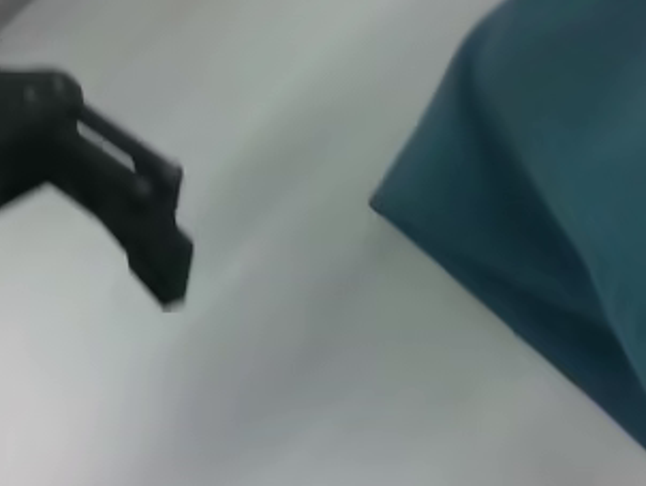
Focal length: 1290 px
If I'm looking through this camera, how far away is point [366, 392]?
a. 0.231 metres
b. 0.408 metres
b
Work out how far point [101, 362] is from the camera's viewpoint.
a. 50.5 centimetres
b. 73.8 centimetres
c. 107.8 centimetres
a
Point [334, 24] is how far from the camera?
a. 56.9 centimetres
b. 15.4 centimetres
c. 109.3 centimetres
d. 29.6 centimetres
a
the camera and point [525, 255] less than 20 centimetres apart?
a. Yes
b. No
b
